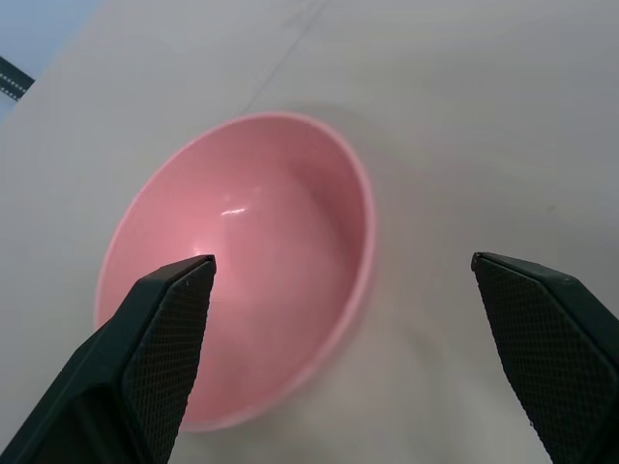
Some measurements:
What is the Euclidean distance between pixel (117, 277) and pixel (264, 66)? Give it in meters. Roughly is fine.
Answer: 0.17 meters.
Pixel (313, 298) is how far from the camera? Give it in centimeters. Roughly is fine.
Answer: 18 centimeters.
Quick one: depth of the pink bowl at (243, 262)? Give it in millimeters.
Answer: 206 millimeters.
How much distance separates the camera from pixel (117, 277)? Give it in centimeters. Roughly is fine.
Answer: 19 centimeters.
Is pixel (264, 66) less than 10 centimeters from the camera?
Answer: No.
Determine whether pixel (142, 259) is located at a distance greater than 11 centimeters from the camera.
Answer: Yes.
